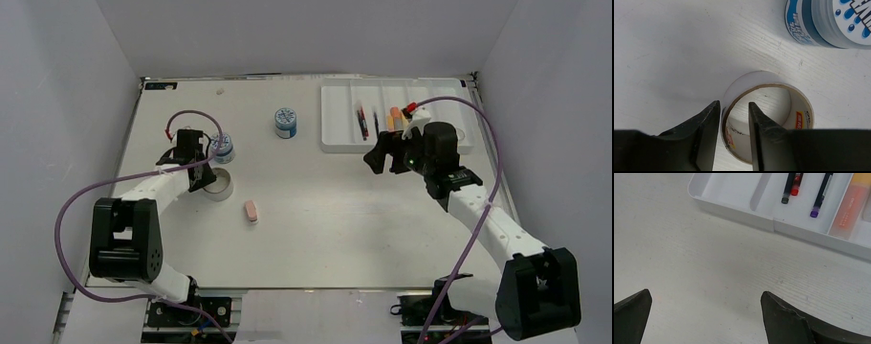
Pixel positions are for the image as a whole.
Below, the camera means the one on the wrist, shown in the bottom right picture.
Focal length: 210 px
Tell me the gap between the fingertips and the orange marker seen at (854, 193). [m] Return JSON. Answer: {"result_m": 0.232}
